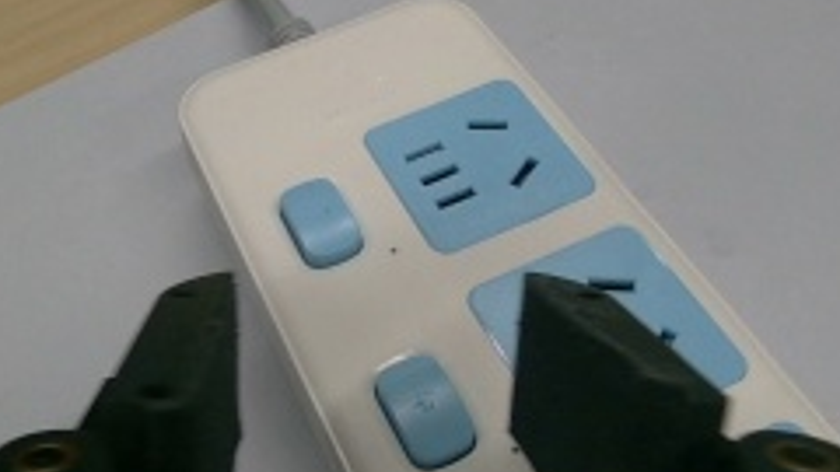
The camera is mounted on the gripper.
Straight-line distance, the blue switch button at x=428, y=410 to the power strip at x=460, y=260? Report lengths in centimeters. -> 3.0 centimeters
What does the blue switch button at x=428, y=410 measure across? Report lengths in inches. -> 0.5 inches
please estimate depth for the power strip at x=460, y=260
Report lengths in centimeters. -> 13.7 centimeters
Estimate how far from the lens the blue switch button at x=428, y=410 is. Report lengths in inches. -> 4.8 inches
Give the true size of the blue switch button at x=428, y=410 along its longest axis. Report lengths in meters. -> 0.019 meters
